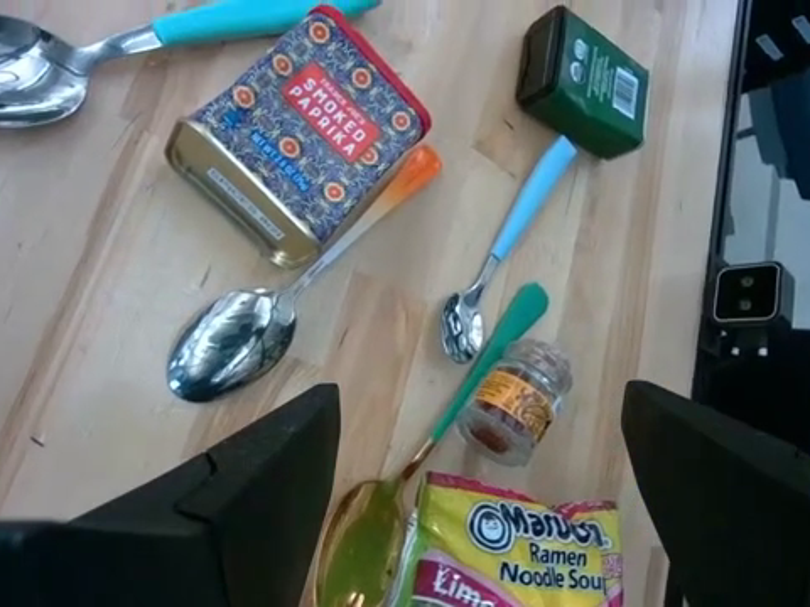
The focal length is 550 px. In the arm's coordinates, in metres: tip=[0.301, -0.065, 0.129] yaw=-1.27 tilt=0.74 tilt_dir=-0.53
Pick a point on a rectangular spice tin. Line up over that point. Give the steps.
Rectangular spice tin: pixel (304, 125)
Going straight down, the gripper lands at: (269, 389)
Gap right in the picture ≈ -0.004 m
Gap up in the picture ≈ 0.099 m
Picture right, in the arm's axes = (cos(yaw), sin(yaw)) = (cos(-1.27), sin(-1.27)) = (0.296, -0.955)
Picture up, in the arm's axes = (-sin(yaw), cos(yaw)) = (0.955, 0.296)
Move = gap right · picture right + gap up · picture up = -0.004 · (0.296, -0.955) + 0.099 · (0.955, 0.296) = (0.093, 0.033) m
Goal = tip + move = (0.301, -0.065) + (0.093, 0.033) = (0.394, -0.032) m
Length of the move = √(0.093² + 0.033²) = 0.099 m
Lined up already (within 0.02 m)? 0.099 ≥ 0.02, so no
